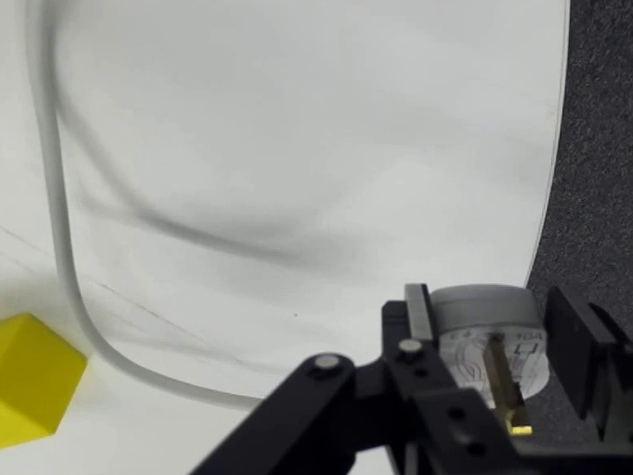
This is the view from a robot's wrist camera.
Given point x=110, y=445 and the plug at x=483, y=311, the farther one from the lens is point x=110, y=445.
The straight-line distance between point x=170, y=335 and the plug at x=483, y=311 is 22.3 cm.
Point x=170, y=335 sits 32.7 cm from the camera.
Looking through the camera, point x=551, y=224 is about 112.4 cm away.
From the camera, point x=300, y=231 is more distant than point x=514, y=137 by 4.5 cm.
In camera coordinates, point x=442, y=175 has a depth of 23.8 cm.
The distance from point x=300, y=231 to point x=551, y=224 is 99.7 cm.
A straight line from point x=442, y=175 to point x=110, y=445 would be 32.7 cm long.
